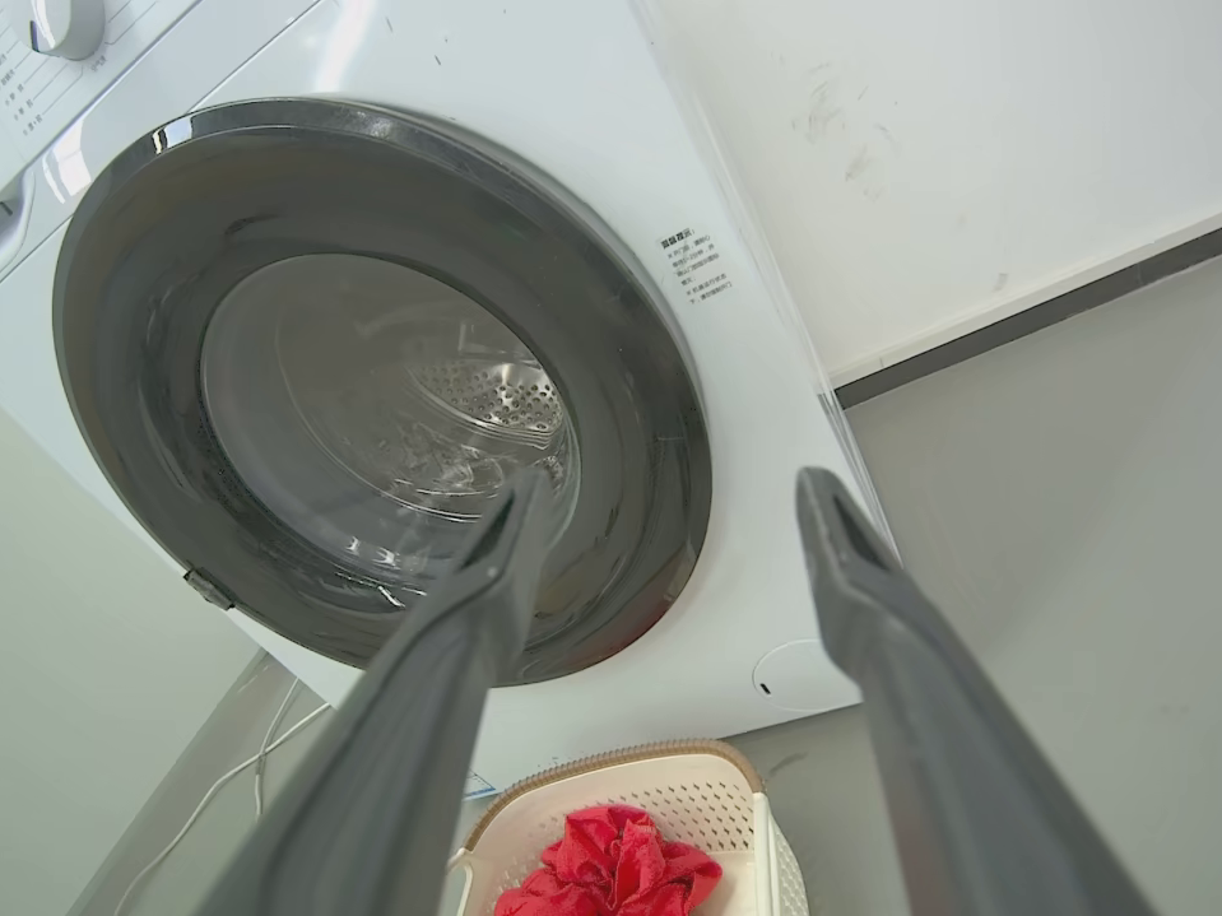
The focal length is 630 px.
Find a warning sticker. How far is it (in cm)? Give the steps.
Position in the image: (691, 249)
Edges: (682, 231), (712, 296)
Apparent size = sqrt((712 - 682)**2 + (296 - 231)**2) = 72 px
Real size ~ 4.5 cm
Depth = focal length * real size / apparent size = 630 * 4.5 / 72 = 39.4 cm
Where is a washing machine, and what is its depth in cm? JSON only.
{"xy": [323, 245], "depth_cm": 39.5}
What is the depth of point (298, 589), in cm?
56.5
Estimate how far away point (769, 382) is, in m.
0.444
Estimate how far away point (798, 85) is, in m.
0.858
